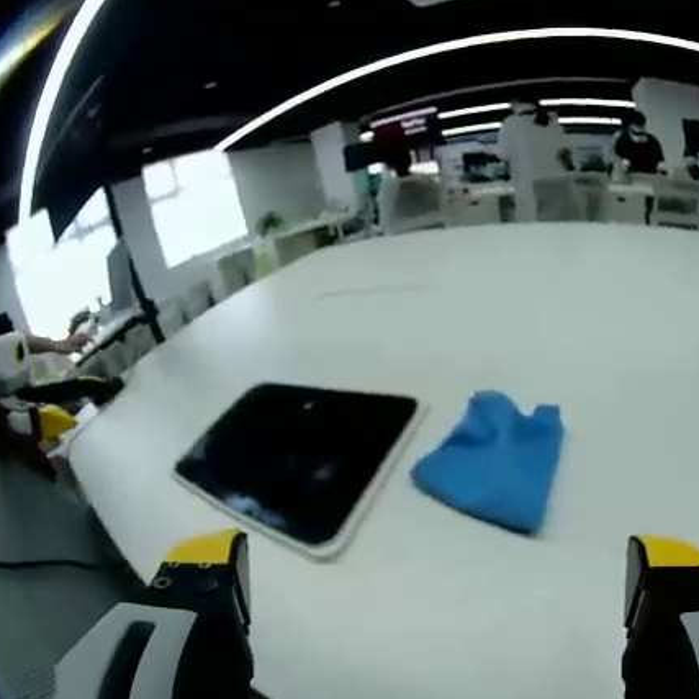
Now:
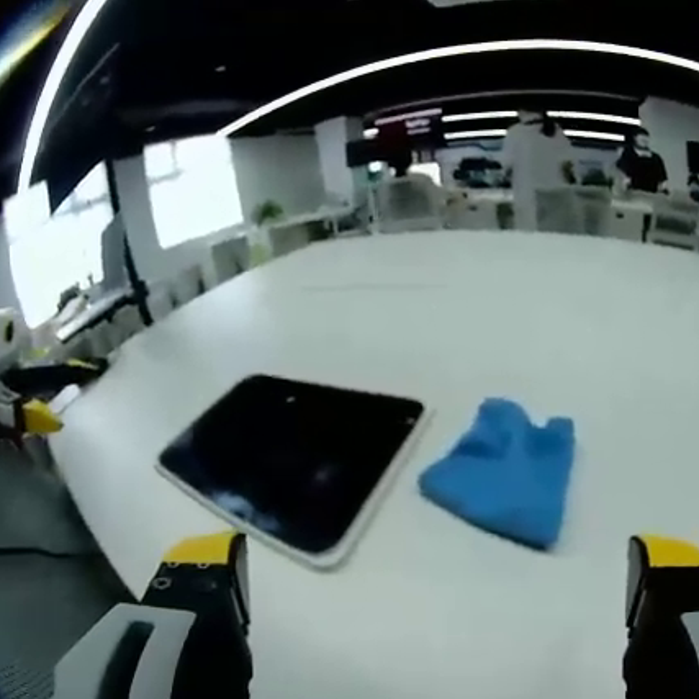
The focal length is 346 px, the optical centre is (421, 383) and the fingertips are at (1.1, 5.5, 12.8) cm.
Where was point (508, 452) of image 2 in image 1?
[496, 441]
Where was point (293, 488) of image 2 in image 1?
[296, 487]
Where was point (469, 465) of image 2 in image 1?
[459, 456]
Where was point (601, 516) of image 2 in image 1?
[590, 499]
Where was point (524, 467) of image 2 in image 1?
[512, 455]
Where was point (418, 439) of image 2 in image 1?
[412, 434]
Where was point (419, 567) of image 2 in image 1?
[411, 554]
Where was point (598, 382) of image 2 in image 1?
[589, 367]
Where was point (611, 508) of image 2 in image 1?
[600, 491]
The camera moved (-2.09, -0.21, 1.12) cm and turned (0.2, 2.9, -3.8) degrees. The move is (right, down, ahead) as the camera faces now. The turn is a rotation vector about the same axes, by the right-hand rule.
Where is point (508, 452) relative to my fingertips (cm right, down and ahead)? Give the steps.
Match in image 1: (496, 441)
Lens distortion: small
With the camera's turn undone = (496, 441) rotated by (-0.2, -2.9, 3.8) degrees = (474, 446)
Parallax in x = 474 - 508 = -34 px
Pixels from centre = 474 - 421 = 53 px
Depth = (focal length * move right - pixels from centre * move ahead) / parallax = (346 * (-2.09) - 53 * 1.12) / (-34) = (-723.14 - 59.36) / (-34) = -782.5 / (-34) = 23.0 cm
Right of the camera ≈ 6.0 cm
Down from the camera ≈ 4.8 cm
Offset = (right, down, depth) - fingertips = (6.0, 4.8, 23.0) - (1.1, 5.5, 12.8) = (4.9, -0.7, 10.2) cm
Between the fingers? no
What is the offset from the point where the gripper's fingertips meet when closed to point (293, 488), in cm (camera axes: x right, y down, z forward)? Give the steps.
Match in image 1: (296, 487)
Lens distortion: small
With the camera's turn undone = (296, 487) rotated by (-0.2, -2.9, 3.8) degrees = (269, 481)
Parallax in x = 269 - 293 = -24 px
Pixels from centre = 269 - 421 = -152 px
Depth = (focal length * move right - pixels from centre * move ahead) / parallax = (346 * (-2.09) - (-152) * 1.12) / (-24) = (-723.14 - (-170.24)) / (-24) = -552.9 / (-24) = 23.0 cm
Right of the camera ≈ -9.3 cm
Down from the camera ≈ 7.6 cm
Offset = (right, down, depth) - fingertips = (-9.3, 7.6, 23.0) - (1.1, 5.5, 12.8) = (-10.4, 2.1, 10.2) cm
Between the fingers? no
